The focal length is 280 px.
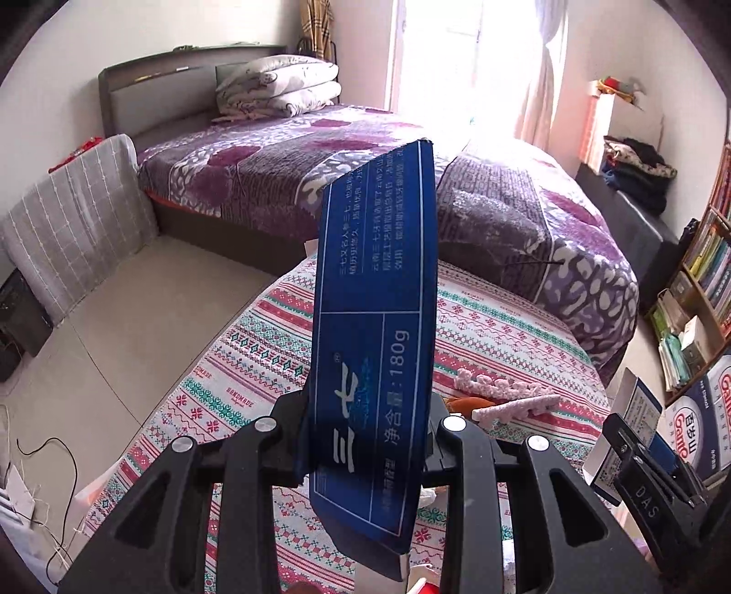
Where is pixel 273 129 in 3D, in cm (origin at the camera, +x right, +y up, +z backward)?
(-37.8, 75.5, -102.4)

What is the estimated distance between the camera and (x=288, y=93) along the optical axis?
3.955 feet

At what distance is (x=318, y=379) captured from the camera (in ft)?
0.289

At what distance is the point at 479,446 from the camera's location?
0.066 meters

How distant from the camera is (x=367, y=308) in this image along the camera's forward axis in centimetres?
7.9

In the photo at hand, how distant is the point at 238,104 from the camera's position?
1228 mm

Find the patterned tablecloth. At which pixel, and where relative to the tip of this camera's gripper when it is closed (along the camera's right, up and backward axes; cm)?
(256,366), offset (-12.9, -4.5, -19.9)

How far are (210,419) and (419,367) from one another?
0.305 metres

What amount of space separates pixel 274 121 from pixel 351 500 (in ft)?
5.011

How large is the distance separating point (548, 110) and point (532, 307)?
2163 mm

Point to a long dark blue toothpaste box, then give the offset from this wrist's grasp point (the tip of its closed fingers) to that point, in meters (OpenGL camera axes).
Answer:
(375,329), offset (0.004, 0.027, 0.055)

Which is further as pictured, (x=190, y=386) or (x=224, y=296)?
(x=224, y=296)

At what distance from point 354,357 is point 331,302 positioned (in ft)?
0.064

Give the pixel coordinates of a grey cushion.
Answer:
(73, 229)

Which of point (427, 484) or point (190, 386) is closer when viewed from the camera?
point (427, 484)

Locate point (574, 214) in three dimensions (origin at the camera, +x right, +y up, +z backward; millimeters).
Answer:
(574, 236, -564)

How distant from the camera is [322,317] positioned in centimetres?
9.1

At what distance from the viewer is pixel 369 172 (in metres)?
0.084

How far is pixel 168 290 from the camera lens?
789mm

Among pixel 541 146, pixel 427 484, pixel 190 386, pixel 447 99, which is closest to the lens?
pixel 427 484
